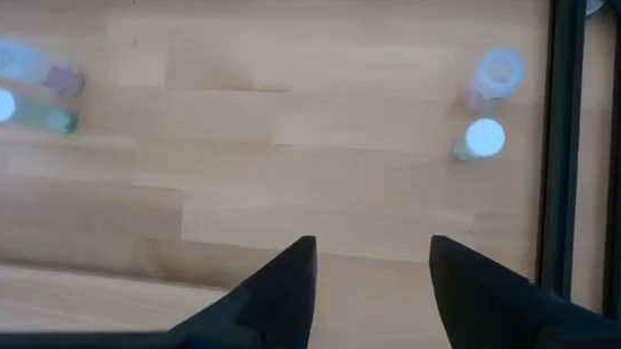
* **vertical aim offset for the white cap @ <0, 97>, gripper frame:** 2.3 centimeters up
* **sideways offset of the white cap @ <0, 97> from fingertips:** 29.5 centimeters left
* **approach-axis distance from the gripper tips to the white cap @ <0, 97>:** 20.5 centimeters
